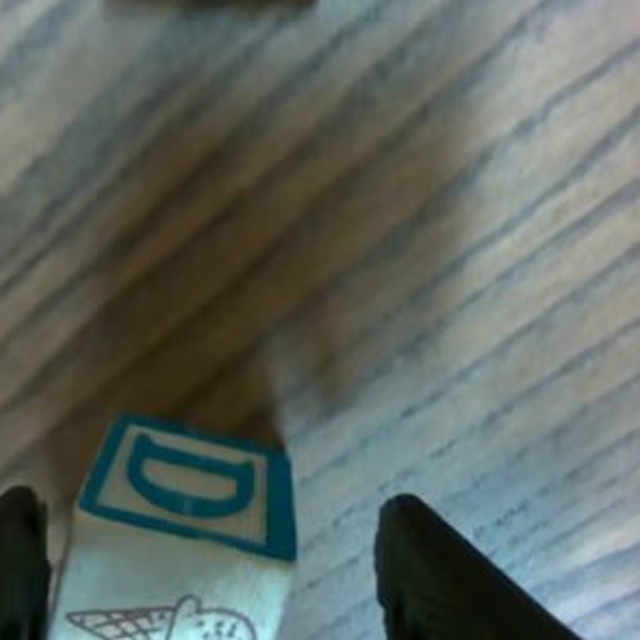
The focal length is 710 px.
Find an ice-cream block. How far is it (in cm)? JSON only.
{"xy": [176, 576], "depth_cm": 8.7}
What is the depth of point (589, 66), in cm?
10.1
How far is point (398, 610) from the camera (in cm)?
8.6
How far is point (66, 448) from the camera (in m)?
0.119
